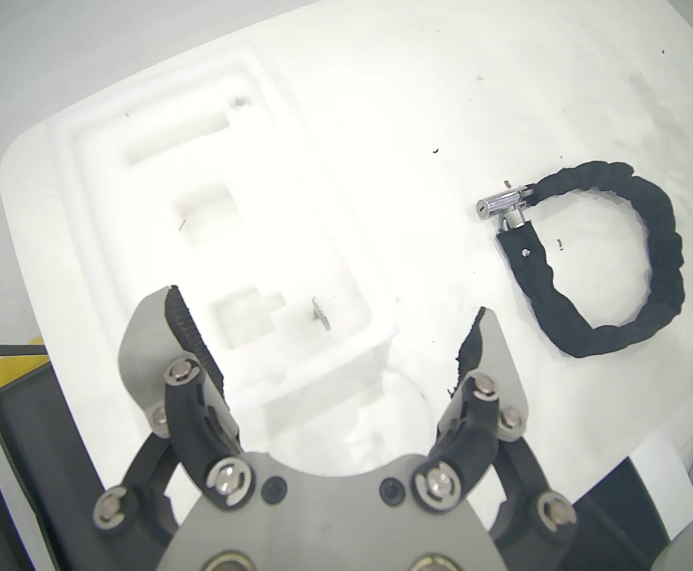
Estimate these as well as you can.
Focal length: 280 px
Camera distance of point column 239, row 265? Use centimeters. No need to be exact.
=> Its depth is about 23 cm.
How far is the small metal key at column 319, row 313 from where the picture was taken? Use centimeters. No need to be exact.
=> It's 22 cm away.
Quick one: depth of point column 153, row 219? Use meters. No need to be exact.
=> Close to 0.23 m.
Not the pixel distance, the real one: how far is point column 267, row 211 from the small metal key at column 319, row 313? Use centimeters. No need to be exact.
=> Roughly 10 cm.
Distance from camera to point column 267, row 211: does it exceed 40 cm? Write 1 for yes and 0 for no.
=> 0
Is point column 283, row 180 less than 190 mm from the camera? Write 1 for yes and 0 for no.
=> 0
